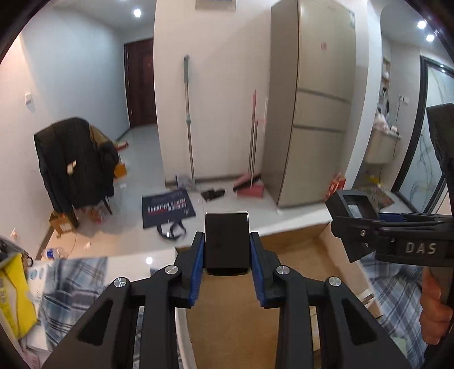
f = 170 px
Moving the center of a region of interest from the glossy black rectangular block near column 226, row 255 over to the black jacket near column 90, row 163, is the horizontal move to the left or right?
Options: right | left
left
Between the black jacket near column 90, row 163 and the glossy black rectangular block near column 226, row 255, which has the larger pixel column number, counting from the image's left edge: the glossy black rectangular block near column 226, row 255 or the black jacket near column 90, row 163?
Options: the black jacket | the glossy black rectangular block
the glossy black rectangular block
